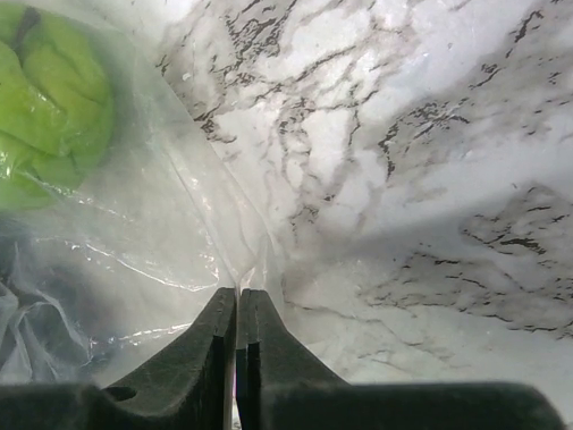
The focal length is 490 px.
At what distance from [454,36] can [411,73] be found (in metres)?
0.01

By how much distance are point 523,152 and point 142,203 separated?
0.425 feet

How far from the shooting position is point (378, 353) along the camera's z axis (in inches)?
6.52

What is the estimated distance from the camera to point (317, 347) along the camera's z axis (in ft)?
0.59

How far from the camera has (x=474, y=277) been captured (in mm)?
139

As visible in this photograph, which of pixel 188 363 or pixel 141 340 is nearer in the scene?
pixel 188 363

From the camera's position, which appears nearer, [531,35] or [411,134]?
[531,35]

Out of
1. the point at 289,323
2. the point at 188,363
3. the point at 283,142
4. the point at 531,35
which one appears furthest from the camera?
the point at 289,323

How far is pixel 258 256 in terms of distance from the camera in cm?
17.7

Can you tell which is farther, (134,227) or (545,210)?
(134,227)

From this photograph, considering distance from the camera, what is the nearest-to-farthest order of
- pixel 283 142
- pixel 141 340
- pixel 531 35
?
pixel 531 35 → pixel 283 142 → pixel 141 340

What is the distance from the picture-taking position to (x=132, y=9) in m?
0.17

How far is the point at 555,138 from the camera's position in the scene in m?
0.12

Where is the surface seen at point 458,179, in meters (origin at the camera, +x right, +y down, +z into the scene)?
(0.045, -0.009, 0.132)

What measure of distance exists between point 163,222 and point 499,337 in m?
0.12

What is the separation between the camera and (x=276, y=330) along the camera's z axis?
106 mm

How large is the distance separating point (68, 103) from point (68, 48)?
18 millimetres

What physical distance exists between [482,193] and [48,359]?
0.653 feet

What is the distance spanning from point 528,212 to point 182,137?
0.370ft

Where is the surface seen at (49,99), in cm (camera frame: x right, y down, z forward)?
(-7.4, -3.6, 15.0)

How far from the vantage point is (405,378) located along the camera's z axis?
6.43 inches

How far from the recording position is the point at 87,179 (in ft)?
0.59

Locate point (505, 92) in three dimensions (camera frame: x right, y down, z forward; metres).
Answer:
(0.051, -0.029, 0.119)
